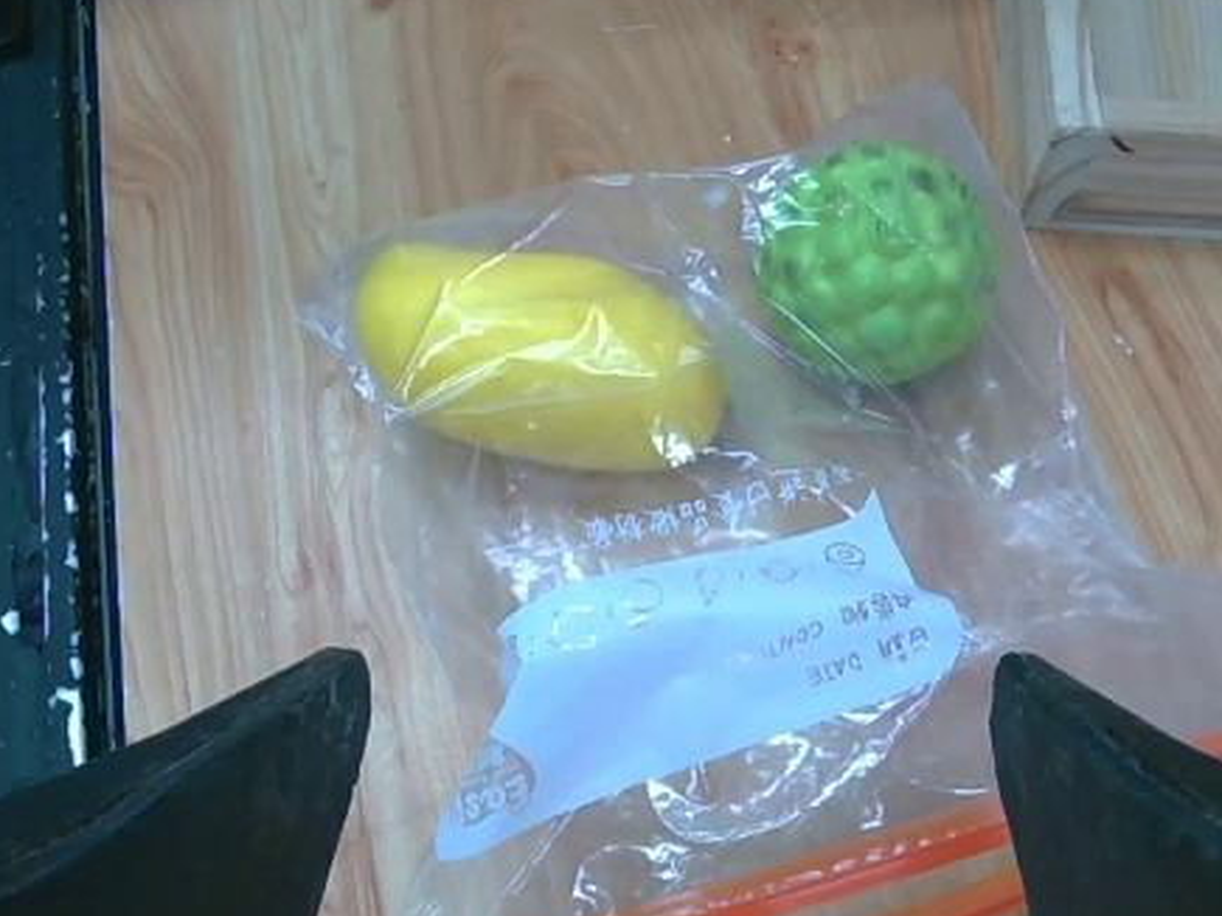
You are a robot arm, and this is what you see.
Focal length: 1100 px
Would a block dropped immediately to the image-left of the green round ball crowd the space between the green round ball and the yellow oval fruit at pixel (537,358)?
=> yes
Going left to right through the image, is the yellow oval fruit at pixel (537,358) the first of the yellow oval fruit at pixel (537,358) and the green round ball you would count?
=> yes
